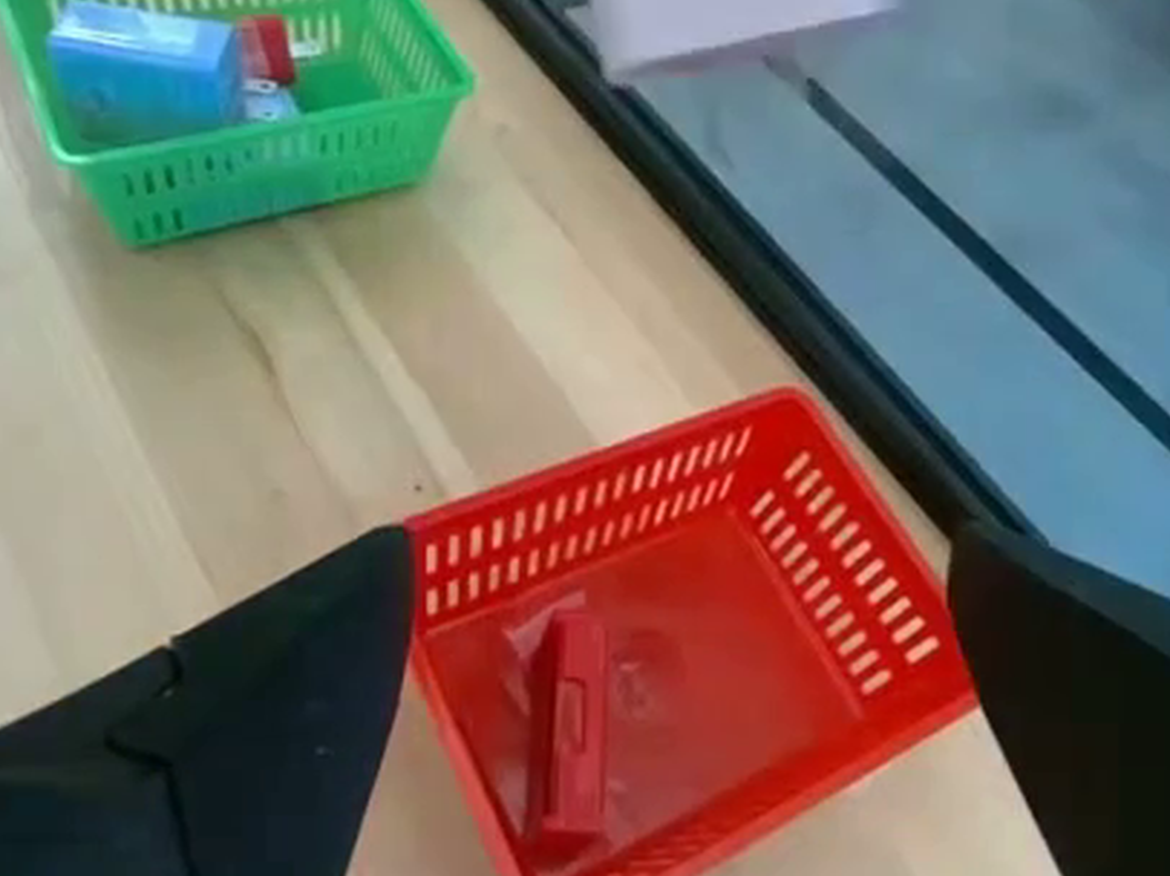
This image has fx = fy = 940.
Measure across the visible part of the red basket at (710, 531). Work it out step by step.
Actual size: about 11.3 cm
Edge pixels: (602, 454), (763, 834)
Size in the image = sqrt((763 - 602)^2 + (834 - 454)^2) = 413 px
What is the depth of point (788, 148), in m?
1.85
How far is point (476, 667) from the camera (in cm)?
29.3
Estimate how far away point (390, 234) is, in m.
0.39
